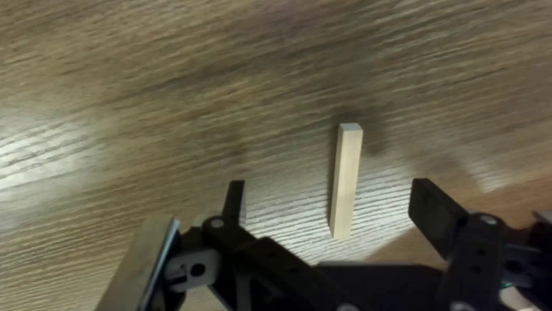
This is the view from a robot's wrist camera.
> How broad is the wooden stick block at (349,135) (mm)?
The wooden stick block at (349,135): about 12 mm.
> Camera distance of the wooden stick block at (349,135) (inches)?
Approximately 6.2 in.
